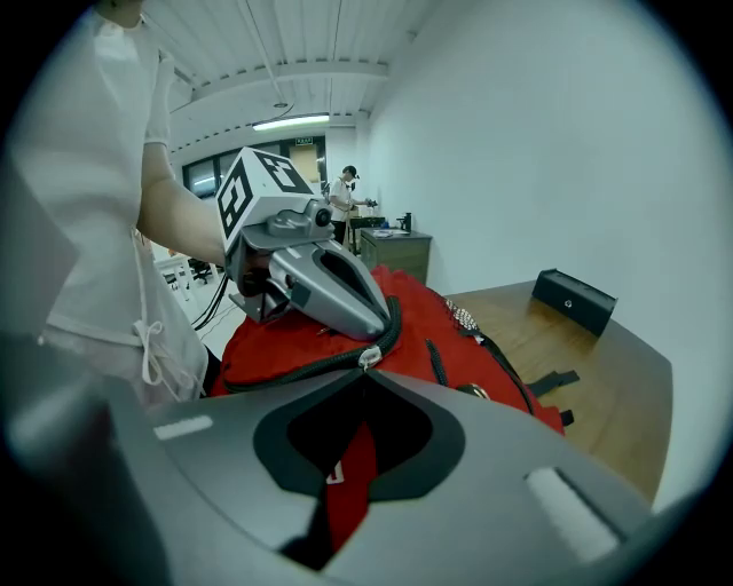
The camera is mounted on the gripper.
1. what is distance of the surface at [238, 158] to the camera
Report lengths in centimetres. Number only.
10.2
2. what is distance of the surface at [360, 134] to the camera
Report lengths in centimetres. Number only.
256.4
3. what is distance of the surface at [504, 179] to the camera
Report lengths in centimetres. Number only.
59.1
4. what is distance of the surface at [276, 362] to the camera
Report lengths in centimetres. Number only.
13.9
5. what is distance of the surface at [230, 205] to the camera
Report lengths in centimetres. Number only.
10.7
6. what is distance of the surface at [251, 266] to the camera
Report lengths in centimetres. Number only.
12.4
